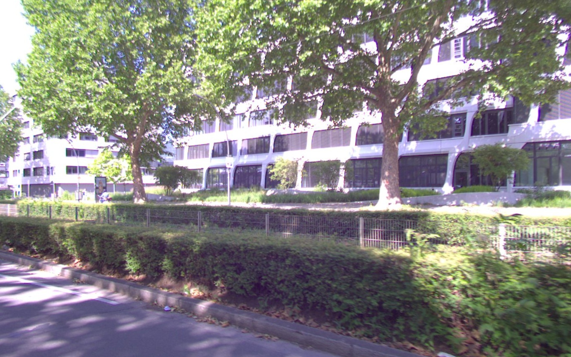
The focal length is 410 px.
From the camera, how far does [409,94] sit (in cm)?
2522

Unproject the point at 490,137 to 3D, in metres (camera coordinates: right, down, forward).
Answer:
(17.79, -3.48, 37.28)

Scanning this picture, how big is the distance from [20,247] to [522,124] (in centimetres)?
3183

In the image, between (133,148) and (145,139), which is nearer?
(133,148)

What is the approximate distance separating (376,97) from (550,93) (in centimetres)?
999

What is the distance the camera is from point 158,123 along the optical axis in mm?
43591

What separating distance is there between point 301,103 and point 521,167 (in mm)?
13771

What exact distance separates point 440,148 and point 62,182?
66880 millimetres

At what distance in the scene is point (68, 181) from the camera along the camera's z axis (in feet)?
250

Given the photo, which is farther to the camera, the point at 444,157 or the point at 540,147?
the point at 444,157

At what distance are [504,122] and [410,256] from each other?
32776 mm

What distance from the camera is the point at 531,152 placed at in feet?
83.4

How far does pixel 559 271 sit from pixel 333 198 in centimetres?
2519

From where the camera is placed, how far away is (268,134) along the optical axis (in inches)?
2077

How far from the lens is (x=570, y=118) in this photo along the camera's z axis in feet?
95.1

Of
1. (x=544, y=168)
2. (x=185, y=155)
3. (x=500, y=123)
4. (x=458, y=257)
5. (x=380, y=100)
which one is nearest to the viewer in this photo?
(x=458, y=257)

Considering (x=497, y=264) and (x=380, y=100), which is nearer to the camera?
(x=497, y=264)

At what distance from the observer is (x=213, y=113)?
38.8 metres

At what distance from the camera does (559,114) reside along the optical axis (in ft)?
96.9

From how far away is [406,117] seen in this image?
2239cm

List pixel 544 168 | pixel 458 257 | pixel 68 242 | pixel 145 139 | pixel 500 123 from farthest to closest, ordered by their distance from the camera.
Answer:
pixel 145 139
pixel 500 123
pixel 544 168
pixel 458 257
pixel 68 242

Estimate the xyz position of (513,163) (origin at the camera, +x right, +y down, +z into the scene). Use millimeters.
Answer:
(13599, -854, 25723)

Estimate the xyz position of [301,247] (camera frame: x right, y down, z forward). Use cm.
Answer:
(40, 170, 1057)
